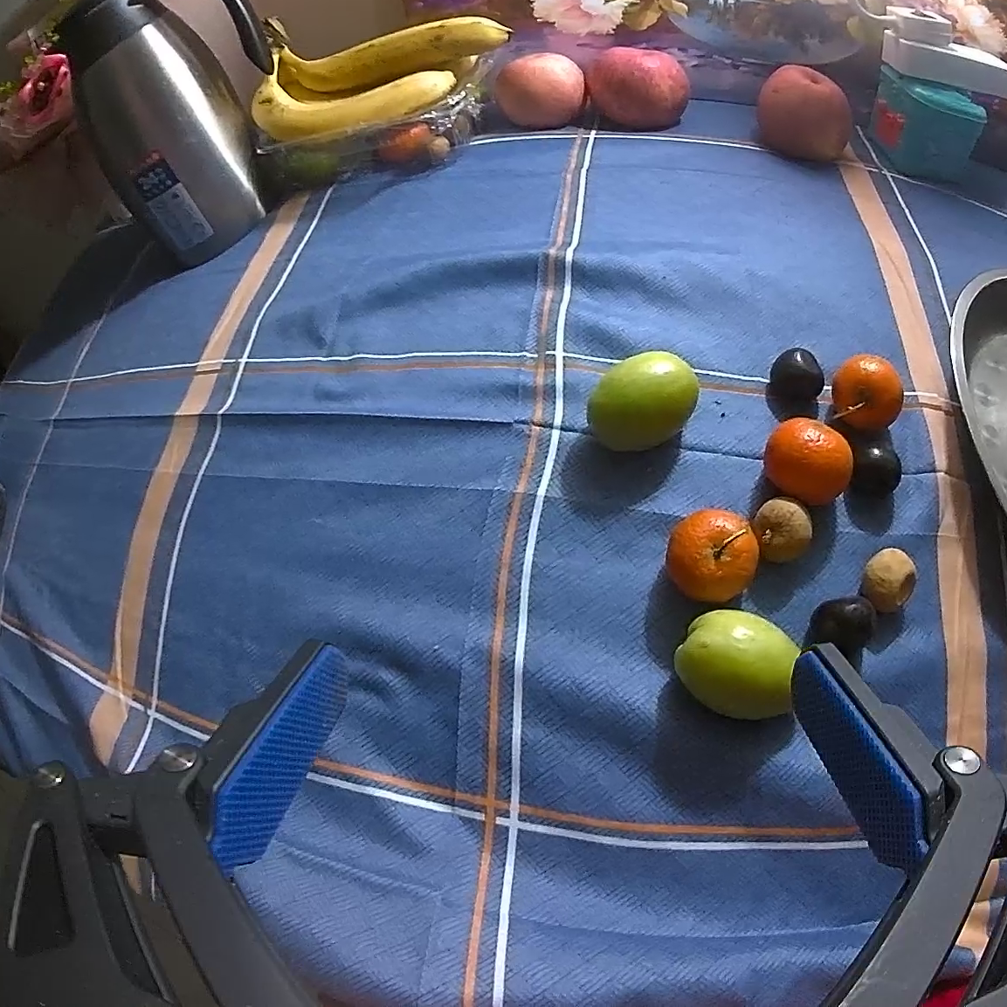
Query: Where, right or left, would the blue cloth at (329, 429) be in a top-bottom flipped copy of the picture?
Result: left
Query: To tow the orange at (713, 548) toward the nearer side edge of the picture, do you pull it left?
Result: no
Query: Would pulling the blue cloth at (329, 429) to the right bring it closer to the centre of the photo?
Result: yes
